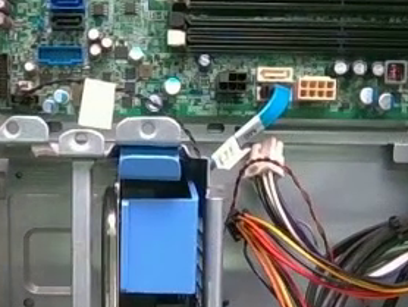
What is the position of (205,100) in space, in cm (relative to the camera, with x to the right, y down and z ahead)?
(0.0, -2.6, 30.3)

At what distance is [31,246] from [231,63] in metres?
0.14

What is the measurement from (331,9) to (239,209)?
0.356 feet

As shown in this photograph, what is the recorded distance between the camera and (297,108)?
12.13 inches

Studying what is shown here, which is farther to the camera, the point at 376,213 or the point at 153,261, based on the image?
the point at 376,213

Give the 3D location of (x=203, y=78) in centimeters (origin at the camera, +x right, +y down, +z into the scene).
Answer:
(-0.1, -3.7, 30.2)

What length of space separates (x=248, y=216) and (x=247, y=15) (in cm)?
10.1

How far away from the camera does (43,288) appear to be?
306 mm

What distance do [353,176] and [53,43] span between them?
172mm

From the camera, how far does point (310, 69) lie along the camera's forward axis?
0.31m

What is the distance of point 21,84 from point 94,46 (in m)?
0.04

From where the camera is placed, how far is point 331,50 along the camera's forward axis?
0.30m

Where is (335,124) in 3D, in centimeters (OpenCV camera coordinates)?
(6.8, -1.5, 31.8)

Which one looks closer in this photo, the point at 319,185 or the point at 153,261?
the point at 153,261

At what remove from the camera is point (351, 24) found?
303 mm

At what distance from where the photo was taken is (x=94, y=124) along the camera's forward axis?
239 mm

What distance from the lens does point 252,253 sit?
264 millimetres

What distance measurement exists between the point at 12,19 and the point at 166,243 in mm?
184

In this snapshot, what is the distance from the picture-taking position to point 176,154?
160 millimetres

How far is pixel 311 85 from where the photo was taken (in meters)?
0.30
